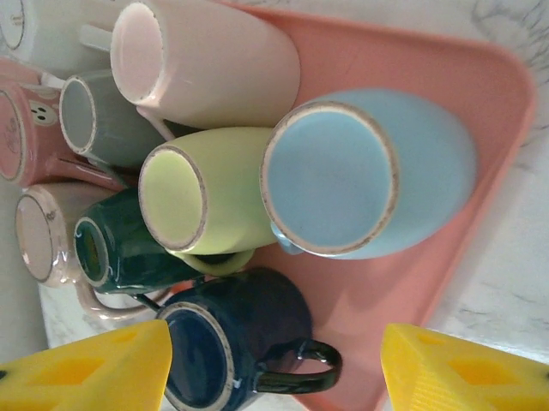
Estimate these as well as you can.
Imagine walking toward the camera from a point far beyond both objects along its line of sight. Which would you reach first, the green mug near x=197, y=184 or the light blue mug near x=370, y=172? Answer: The green mug.
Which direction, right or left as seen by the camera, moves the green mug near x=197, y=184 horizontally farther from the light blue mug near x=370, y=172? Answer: Left.
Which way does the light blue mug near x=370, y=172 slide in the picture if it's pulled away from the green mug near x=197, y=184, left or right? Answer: Right.
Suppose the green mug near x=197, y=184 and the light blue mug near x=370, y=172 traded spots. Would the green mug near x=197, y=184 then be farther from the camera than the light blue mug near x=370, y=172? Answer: No.
